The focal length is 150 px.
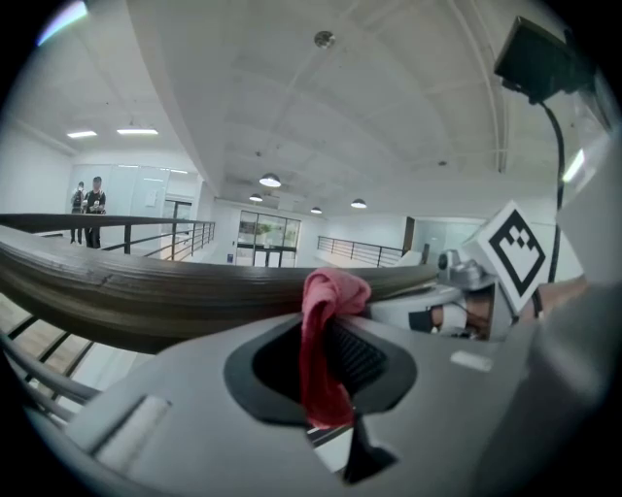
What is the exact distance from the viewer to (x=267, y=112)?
8.411 feet

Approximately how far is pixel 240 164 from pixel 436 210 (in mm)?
6899

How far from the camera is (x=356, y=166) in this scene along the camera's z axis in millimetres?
4480

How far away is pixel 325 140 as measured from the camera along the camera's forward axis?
11.439 ft

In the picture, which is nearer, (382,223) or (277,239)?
(382,223)

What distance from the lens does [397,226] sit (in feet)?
16.591

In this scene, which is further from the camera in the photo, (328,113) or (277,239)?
(277,239)

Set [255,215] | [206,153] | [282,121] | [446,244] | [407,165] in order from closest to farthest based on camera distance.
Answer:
1. [206,153]
2. [282,121]
3. [407,165]
4. [446,244]
5. [255,215]

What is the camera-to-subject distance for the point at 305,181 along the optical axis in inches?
236.21

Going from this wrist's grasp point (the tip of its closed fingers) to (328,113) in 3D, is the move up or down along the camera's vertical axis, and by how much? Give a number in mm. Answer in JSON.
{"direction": "up", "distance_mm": 2767}

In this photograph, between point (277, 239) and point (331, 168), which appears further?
point (277, 239)

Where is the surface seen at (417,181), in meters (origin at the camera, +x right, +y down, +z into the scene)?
(3.448, -1.961, 4.007)

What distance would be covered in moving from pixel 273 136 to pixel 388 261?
5592 millimetres

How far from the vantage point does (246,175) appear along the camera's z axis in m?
5.738

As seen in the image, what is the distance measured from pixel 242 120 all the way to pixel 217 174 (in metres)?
1.911

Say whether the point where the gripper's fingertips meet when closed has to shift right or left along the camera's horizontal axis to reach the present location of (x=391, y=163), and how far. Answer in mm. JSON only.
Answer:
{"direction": "right", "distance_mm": 2414}

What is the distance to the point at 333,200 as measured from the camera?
7.404 m

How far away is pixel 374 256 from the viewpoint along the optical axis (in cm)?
557.9

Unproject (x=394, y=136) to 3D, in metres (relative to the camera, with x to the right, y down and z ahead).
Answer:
(1.935, -2.477, 2.765)

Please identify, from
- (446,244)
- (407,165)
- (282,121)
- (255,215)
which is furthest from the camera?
(255,215)

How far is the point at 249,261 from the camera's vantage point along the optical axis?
7.434 metres

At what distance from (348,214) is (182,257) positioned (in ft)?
20.737

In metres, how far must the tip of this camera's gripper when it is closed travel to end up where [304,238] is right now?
8.678

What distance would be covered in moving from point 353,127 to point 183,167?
16.813ft

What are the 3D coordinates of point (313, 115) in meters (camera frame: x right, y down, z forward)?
(0.023, -2.752, 2.646)

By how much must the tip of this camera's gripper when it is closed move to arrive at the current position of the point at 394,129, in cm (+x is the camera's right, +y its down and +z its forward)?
(181.8, -254.4, 243.9)

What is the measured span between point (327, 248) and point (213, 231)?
5.831m
